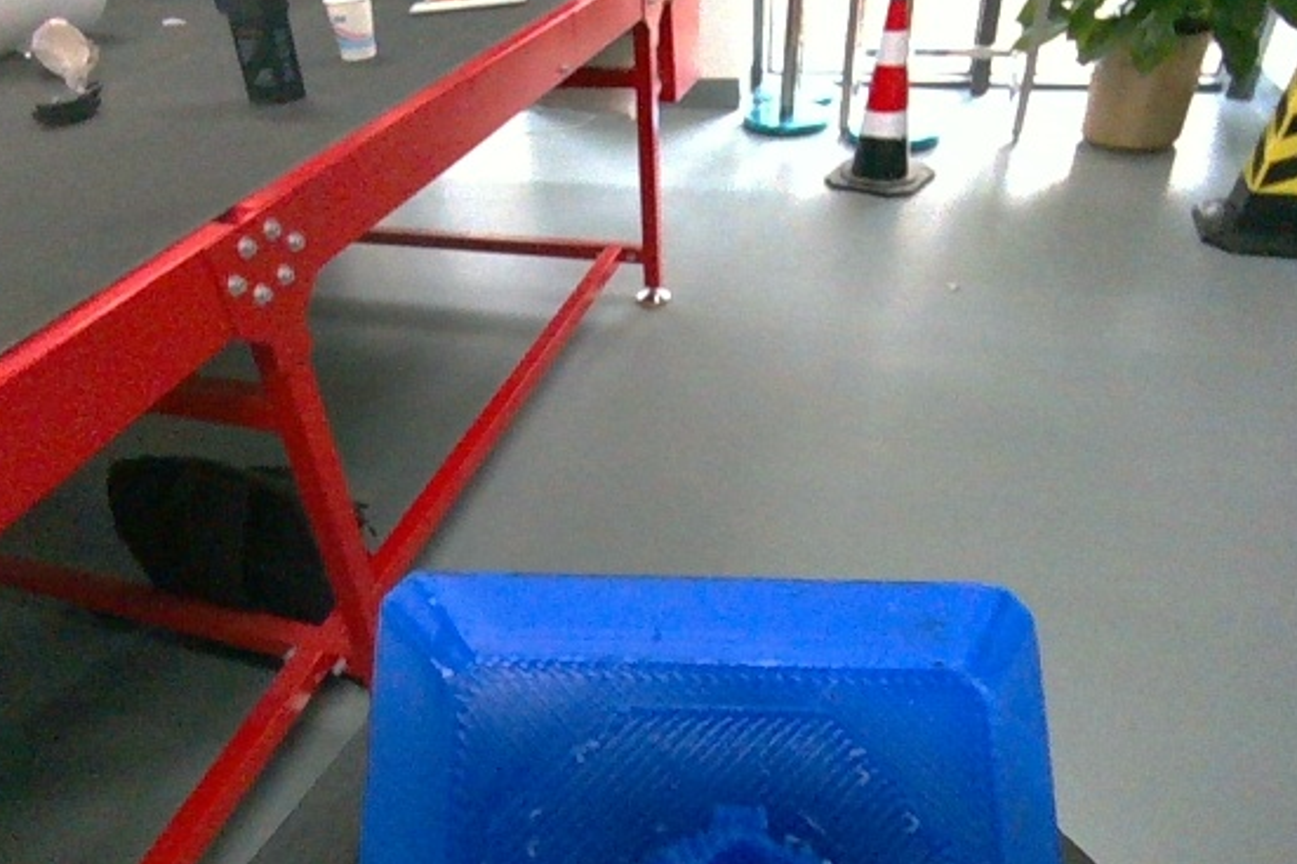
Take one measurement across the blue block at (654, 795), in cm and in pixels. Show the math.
Real size ≈ 4.6 cm
Edges: (368, 795), (1051, 795)
Apparent size = 1051 − 368 = 683 px
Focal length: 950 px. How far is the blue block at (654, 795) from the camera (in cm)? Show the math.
Distance from the camera = focal length × real size / apparent size = 950 × 4.6 / 683 = 6.4 cm
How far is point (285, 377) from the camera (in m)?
1.00
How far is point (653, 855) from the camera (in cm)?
6.2
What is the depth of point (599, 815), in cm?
6.2
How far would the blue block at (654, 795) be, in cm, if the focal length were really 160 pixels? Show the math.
Distance from the camera = focal length × real size / apparent size = 160 × 4.6 / 683 = 1.1 cm
